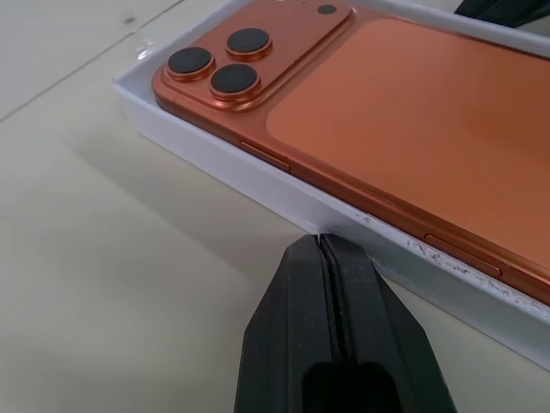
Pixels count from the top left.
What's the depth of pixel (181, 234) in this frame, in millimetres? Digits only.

111

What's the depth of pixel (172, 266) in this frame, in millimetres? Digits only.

104

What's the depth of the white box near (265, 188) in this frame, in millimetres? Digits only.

103

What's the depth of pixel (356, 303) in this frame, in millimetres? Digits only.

65

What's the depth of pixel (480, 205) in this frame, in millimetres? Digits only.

82

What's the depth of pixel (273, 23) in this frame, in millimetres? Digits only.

129

